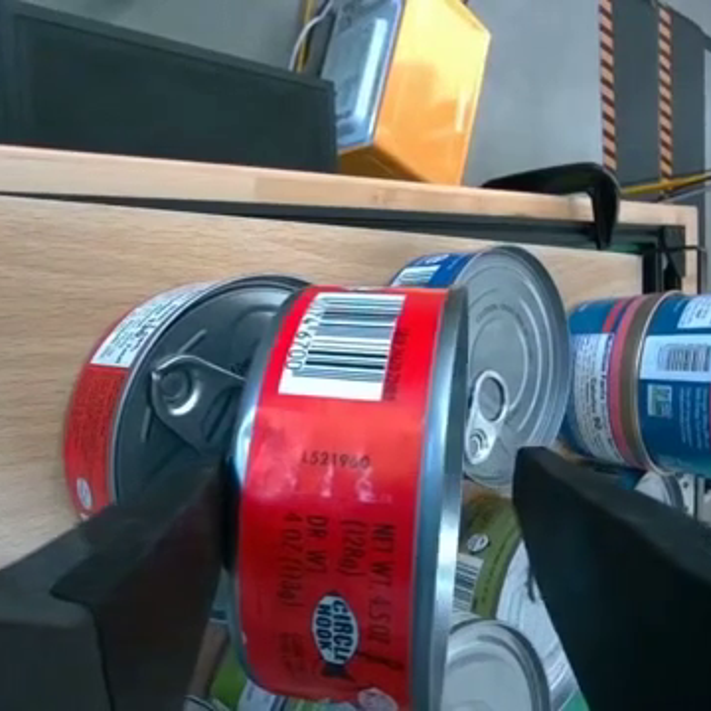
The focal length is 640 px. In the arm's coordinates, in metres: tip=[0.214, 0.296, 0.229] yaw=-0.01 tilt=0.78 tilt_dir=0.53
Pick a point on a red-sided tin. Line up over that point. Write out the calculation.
Red-sided tin: at (340, 494)
Going straight down, the gripper lands at: (374, 472)
Error right in the picture ≈ -0.014 m
Error up in the picture ≈ 0.000 m
Picture right, in the arm's axes = (cos(yaw), sin(yaw)) = (cos(-0.01), sin(-0.01)) = (1.000, -0.010)
Picture up, in the arm's axes = (-sin(yaw), cos(yaw)) = (0.010, 1.000)
Move = error right · picture right + error up · picture up = -0.014 · (1.000, -0.010) + 0.000 · (0.010, 1.000) = (-0.014, 0.000) m
Target = tip + move = (0.214, 0.296) + (-0.014, 0.000) = (0.200, 0.296) m
Distance to move = √((-0.014)² + 0.000²) = 0.014 m
Lined up before moving (within 0.02 m)? 0.014 < 0.02, so yes
